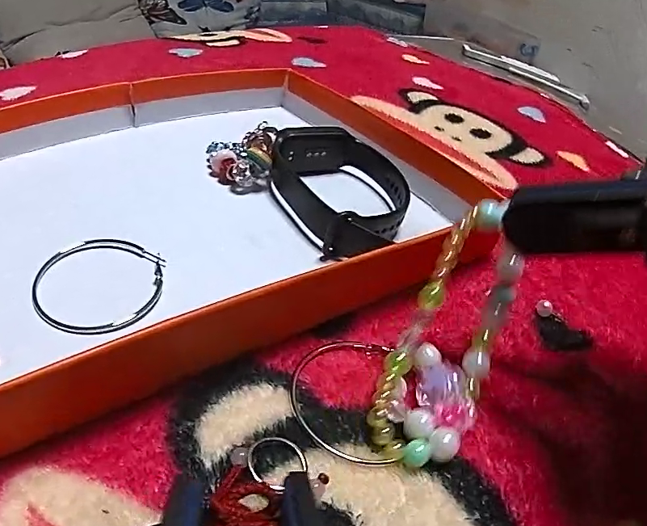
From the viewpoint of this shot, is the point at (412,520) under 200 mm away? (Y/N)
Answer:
Y
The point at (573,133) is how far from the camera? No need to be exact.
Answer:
46 cm
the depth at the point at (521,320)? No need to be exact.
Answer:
21 cm
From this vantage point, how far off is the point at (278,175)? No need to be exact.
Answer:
23 cm
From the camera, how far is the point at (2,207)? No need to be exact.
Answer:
20 cm
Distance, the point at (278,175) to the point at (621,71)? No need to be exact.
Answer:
198 cm
